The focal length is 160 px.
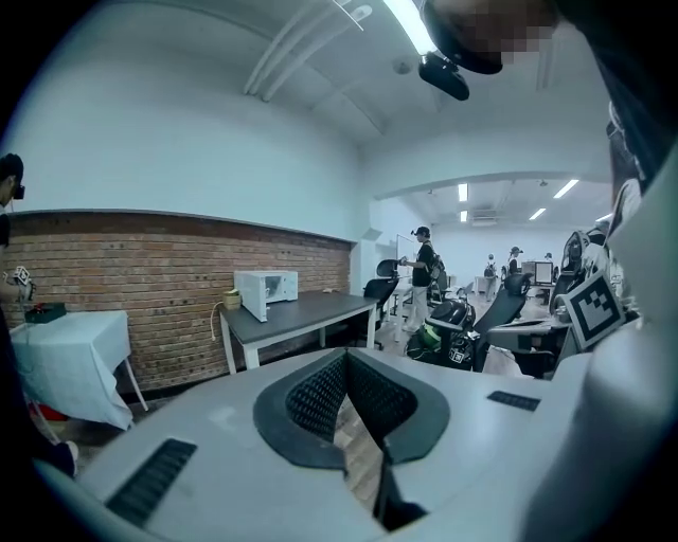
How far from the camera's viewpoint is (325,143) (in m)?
1.741

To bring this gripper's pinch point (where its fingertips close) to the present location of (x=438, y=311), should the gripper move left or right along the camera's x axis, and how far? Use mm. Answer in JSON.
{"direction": "right", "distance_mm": 705}

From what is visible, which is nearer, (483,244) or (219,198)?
(219,198)

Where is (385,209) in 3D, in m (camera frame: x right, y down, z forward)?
(0.863, -1.193, 2.949)

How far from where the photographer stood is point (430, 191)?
3.432m

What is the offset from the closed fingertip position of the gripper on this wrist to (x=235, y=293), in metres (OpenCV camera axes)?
(-0.770, 0.119, 0.924)

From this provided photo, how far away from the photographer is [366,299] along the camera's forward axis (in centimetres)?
148.4

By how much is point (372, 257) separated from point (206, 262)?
2.162 meters

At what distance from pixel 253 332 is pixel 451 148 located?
259.7cm

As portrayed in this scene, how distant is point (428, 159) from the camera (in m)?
1.640

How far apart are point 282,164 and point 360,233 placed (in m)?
1.360

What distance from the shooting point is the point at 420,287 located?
224.8 centimetres

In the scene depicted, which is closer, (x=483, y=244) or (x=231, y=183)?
(x=231, y=183)

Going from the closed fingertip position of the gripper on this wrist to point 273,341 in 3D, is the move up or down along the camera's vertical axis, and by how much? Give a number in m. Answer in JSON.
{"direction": "down", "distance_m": 0.285}

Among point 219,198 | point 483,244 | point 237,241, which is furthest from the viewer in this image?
point 483,244

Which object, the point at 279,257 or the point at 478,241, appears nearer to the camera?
the point at 279,257

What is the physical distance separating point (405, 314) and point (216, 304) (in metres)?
3.024

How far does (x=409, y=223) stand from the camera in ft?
13.421

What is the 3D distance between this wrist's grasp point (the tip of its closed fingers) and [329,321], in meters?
0.909

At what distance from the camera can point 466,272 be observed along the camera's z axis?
4747 millimetres

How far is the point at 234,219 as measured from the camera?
3.524ft

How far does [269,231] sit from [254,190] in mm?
407

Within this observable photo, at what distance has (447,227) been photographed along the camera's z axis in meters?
5.166

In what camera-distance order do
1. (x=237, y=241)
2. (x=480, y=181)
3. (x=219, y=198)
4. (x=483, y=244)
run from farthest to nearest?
1. (x=483, y=244)
2. (x=480, y=181)
3. (x=237, y=241)
4. (x=219, y=198)

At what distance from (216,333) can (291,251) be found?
104.9 centimetres

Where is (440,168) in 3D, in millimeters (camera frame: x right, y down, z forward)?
(1210, -1237, 1573)

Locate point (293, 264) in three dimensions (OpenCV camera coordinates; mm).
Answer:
(-498, -63, 1662)
